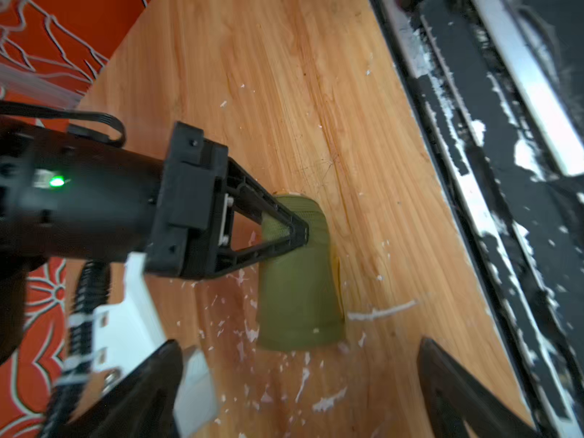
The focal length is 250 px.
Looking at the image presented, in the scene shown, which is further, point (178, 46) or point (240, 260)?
point (178, 46)

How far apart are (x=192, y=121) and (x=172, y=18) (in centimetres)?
19.3

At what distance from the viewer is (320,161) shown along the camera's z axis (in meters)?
0.21

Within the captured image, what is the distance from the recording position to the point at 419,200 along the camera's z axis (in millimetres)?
168

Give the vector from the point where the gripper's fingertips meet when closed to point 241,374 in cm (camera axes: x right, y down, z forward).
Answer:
(-5.0, 9.4, 15.0)

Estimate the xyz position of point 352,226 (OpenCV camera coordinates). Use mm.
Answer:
(48, 5, 194)

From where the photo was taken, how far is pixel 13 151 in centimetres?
10.0

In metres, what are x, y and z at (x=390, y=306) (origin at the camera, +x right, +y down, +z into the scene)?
(0.070, 0.057, 0.174)

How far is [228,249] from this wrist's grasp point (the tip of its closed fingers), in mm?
66

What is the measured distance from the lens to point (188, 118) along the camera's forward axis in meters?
0.33

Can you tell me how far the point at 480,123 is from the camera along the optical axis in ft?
0.51

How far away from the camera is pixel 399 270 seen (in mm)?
173

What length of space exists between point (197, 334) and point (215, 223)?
0.675 feet

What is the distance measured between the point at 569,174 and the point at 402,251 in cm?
9.5

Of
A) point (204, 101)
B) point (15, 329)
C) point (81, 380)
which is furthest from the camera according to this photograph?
point (204, 101)

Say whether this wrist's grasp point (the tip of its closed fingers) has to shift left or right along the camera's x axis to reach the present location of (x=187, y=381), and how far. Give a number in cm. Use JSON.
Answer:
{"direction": "left", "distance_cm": 5.3}

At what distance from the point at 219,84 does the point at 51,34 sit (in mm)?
519

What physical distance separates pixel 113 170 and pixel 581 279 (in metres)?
0.24

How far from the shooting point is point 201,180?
0.11m

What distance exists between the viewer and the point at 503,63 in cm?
15.1

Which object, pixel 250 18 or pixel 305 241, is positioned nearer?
pixel 305 241

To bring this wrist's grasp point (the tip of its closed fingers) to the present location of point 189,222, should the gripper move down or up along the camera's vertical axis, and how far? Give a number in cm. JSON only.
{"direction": "up", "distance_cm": 4.7}

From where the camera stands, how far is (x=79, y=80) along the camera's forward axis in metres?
0.62

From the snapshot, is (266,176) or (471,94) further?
(266,176)

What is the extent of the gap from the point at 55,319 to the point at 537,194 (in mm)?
776

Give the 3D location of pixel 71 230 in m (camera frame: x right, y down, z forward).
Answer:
(-0.098, 0.005, 0.111)

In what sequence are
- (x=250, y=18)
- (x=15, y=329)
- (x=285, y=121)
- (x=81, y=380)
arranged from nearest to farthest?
(x=81, y=380)
(x=15, y=329)
(x=285, y=121)
(x=250, y=18)
